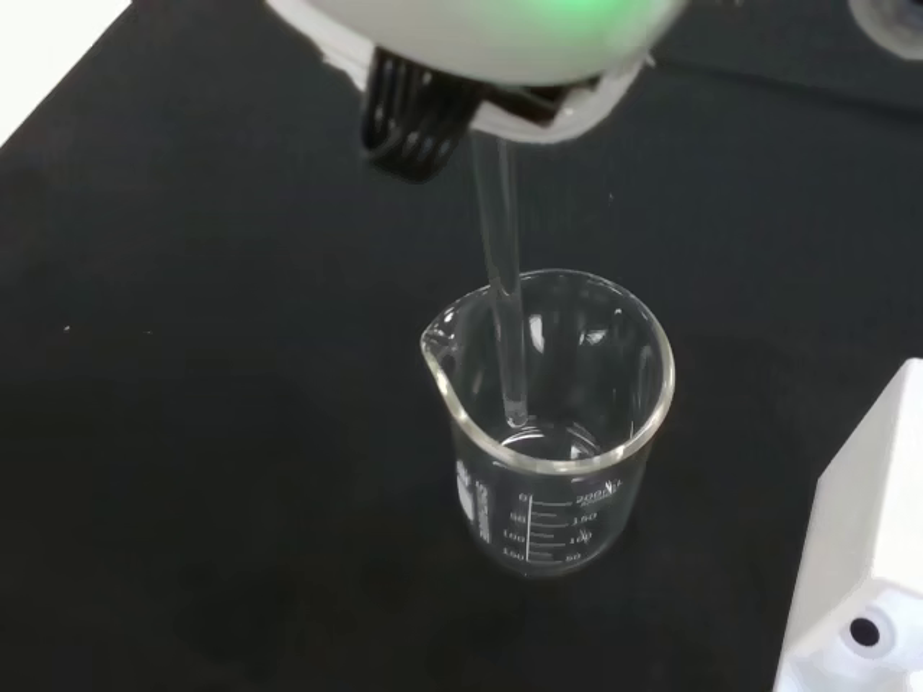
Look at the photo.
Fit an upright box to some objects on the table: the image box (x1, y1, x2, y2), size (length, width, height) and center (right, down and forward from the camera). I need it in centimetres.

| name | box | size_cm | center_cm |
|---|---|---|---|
| glass beaker | [421, 270, 675, 577] | [6.5, 6.5, 9.7] | [2.8, 3.2, 29.2] |

